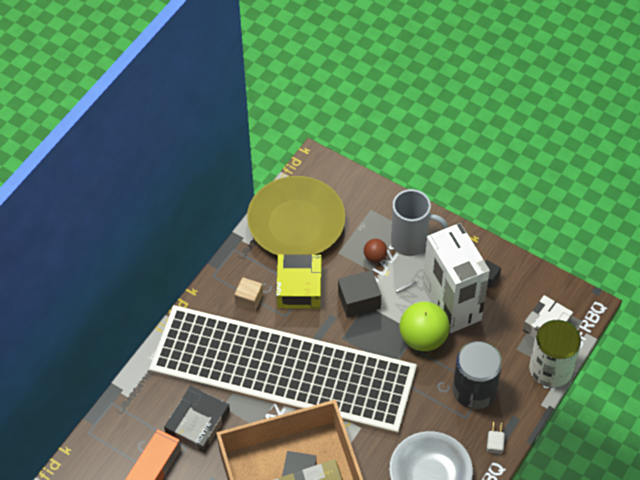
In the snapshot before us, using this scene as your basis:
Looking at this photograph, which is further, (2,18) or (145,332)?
(2,18)

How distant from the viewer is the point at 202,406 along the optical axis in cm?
257.3

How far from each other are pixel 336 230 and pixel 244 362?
306 mm

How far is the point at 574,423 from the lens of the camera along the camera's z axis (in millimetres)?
3392

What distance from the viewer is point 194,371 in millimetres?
2620

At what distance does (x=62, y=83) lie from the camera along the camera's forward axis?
12.827 ft

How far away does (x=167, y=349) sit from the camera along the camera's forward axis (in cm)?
264.4

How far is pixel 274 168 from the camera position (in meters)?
3.764

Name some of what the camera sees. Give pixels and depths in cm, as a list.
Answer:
- block (248, 294): 267.7 cm
- plate (296, 216): 280.3 cm

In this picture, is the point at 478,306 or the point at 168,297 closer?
the point at 478,306

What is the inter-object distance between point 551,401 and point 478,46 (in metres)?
1.559

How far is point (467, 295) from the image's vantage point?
2.587 metres

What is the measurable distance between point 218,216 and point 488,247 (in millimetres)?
606

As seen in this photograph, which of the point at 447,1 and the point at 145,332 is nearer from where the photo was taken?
the point at 145,332

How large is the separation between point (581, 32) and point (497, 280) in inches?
56.56

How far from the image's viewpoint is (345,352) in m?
2.641

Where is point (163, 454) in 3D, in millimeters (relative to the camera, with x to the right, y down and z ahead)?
(-253, 347, 2517)

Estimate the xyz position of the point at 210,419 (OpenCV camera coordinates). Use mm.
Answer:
(-180, 295, 2560)
